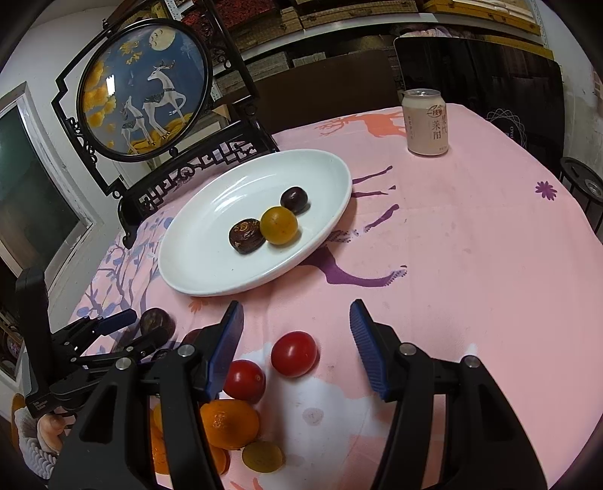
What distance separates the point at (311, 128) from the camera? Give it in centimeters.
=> approximately 48.3 centimeters
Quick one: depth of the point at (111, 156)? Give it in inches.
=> approximately 13.5 inches
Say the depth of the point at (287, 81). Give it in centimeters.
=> approximately 88.7 centimeters
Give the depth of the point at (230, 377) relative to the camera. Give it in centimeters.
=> approximately 13.5 centimeters
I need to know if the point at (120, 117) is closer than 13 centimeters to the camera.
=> no
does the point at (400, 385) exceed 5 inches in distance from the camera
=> no
